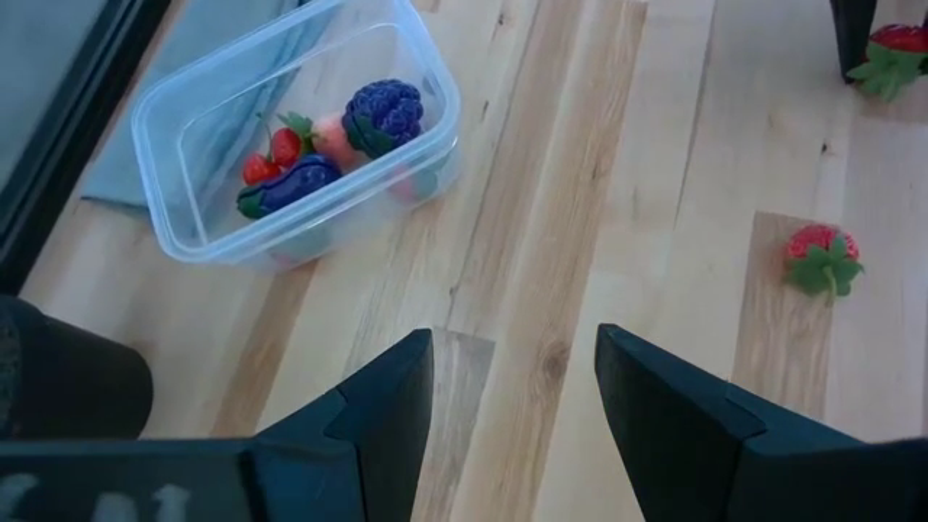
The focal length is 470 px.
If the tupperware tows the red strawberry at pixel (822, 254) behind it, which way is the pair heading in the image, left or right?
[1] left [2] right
1
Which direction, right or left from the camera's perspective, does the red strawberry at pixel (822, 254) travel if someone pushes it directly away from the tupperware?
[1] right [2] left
1
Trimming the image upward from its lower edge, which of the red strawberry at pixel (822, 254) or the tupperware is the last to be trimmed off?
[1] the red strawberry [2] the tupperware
2
